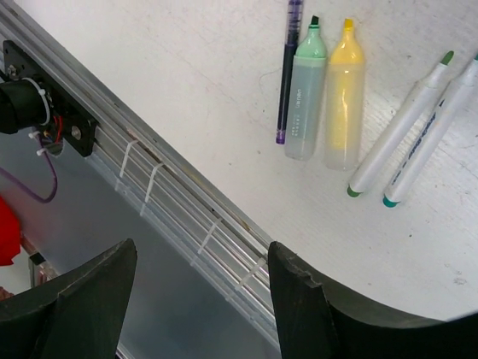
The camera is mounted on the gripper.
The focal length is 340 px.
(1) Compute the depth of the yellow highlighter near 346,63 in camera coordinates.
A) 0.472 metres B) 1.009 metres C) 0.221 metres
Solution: C)
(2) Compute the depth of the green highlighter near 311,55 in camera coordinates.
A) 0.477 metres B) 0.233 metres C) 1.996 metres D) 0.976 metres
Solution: B)
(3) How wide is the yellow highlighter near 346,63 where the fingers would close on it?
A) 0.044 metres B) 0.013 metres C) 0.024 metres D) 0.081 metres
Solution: C)
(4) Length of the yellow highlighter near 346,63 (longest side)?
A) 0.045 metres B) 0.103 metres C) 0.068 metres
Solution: B)
